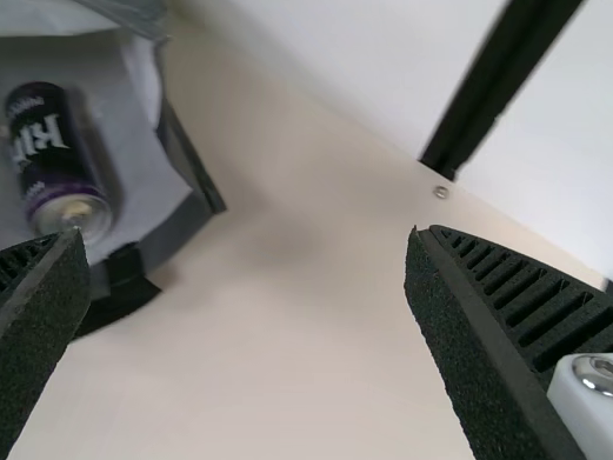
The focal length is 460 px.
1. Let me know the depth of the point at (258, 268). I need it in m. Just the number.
0.381
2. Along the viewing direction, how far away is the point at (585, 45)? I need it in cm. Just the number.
29.8
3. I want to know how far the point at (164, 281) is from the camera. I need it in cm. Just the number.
36.5
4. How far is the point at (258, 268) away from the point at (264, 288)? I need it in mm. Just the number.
18
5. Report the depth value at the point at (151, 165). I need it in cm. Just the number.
36.3
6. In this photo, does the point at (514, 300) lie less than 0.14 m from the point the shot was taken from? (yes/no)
yes
